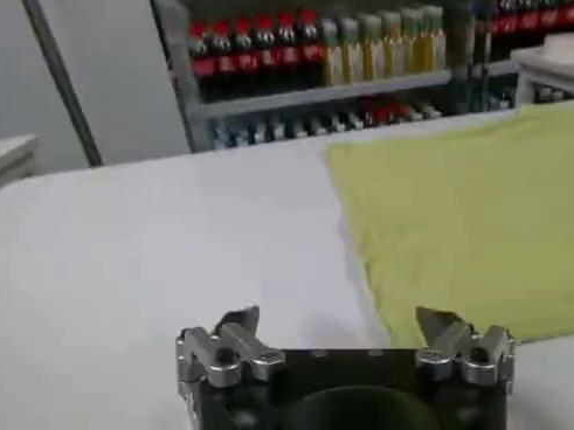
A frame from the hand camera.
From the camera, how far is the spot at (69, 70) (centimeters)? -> 184.4cm
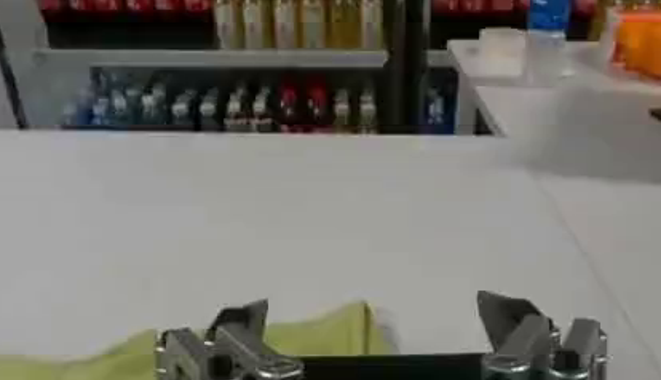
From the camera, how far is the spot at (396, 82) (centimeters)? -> 130.8cm
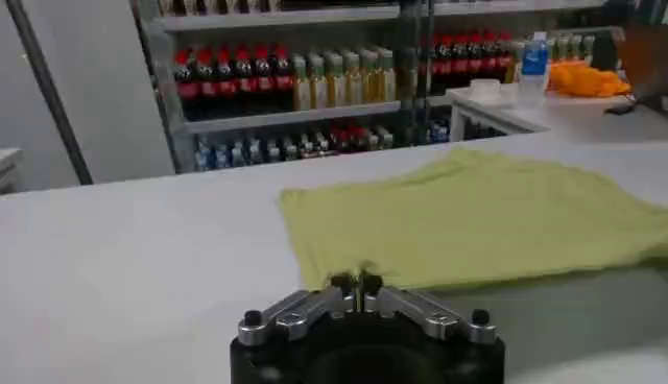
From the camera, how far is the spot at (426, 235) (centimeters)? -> 45.7cm
